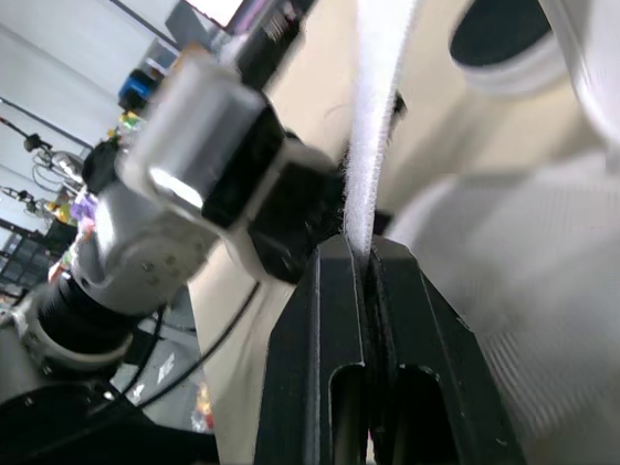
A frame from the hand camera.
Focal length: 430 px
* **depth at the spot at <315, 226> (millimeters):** 157
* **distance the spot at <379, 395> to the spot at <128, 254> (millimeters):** 188
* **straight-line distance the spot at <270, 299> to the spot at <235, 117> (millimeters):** 204
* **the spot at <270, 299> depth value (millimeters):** 312
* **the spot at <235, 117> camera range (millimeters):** 125
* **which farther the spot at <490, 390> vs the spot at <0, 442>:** spot at <0, 442>
